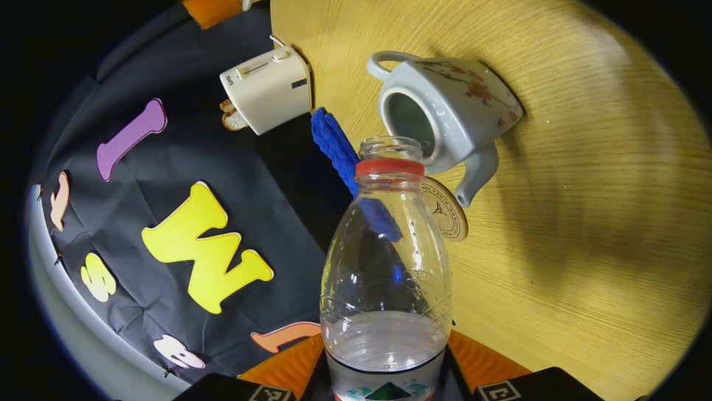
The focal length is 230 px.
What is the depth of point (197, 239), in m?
0.46
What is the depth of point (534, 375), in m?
0.06
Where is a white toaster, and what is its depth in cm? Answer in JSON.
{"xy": [266, 83], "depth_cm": 26.0}
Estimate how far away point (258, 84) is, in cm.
25.6
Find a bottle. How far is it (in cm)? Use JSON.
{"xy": [386, 270], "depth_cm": 7.9}
